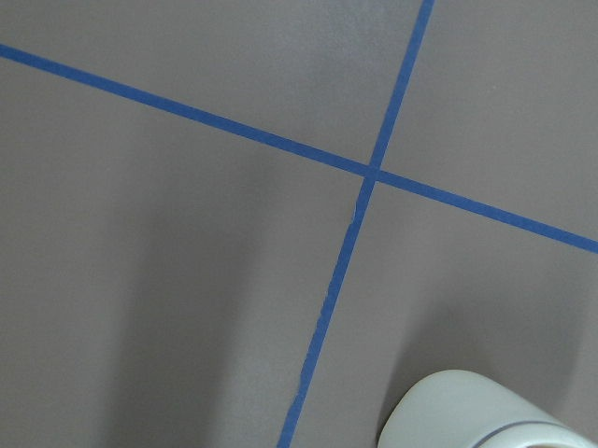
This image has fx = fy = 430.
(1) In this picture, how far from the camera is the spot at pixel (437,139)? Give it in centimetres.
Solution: 36.8 cm
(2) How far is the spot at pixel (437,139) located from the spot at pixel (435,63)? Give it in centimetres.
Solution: 6.6 cm
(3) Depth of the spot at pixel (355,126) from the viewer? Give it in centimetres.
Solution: 36.5 cm
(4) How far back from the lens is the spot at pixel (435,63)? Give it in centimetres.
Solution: 36.9 cm
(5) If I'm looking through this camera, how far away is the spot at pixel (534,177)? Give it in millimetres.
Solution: 371 mm
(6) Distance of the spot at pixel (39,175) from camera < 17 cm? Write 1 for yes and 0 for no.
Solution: 0
